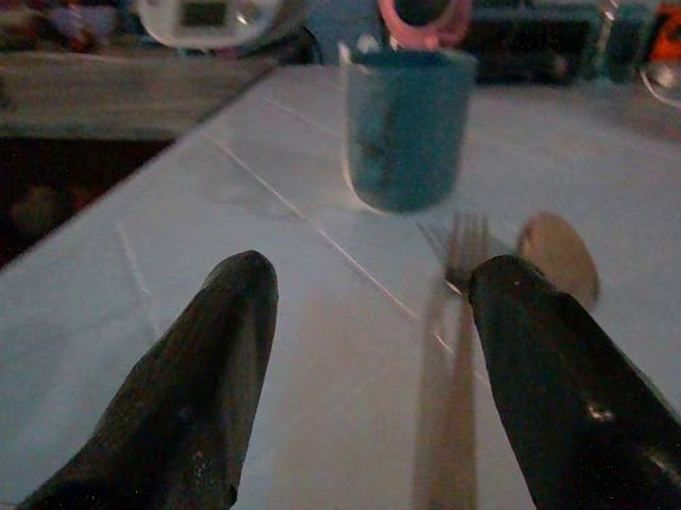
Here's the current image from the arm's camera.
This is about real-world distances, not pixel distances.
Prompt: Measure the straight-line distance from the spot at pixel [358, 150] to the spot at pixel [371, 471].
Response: 6.5 in

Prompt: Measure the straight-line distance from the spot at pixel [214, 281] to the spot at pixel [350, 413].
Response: 3.4 in

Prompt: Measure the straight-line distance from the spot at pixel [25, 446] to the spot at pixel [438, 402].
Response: 5.6 in

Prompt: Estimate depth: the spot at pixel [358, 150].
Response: 9.5 in

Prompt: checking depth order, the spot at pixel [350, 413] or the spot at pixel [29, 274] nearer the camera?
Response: the spot at pixel [350, 413]

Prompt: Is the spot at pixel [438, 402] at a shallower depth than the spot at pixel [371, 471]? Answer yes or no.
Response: no

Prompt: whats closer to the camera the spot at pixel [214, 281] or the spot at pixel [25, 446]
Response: the spot at pixel [214, 281]

